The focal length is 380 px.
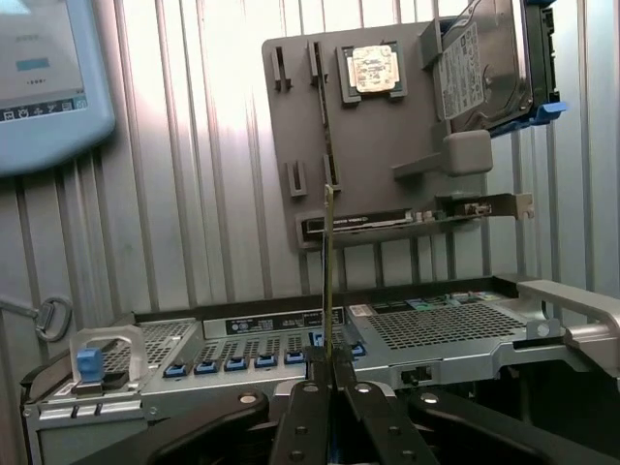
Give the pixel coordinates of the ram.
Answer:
(330, 263)

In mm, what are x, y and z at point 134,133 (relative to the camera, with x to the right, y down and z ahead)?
(-177, -106, 384)

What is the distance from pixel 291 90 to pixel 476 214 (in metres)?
0.212

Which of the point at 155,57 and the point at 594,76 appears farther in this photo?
the point at 594,76

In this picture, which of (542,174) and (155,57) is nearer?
(155,57)

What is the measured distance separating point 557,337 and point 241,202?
0.973ft

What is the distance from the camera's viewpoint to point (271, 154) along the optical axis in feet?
1.293

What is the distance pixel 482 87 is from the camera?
0.295 metres

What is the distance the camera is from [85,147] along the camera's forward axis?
0.351 m

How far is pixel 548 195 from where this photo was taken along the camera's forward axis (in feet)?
1.369

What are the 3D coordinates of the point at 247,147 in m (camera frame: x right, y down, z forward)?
(-0.063, -0.092, 0.393)

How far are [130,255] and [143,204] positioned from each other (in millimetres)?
54

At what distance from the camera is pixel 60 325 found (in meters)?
0.388

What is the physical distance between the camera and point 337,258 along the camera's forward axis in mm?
406

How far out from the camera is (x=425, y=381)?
0.245 metres

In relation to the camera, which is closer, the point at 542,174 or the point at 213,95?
the point at 213,95

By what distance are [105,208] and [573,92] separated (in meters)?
0.515

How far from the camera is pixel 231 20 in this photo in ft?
1.258
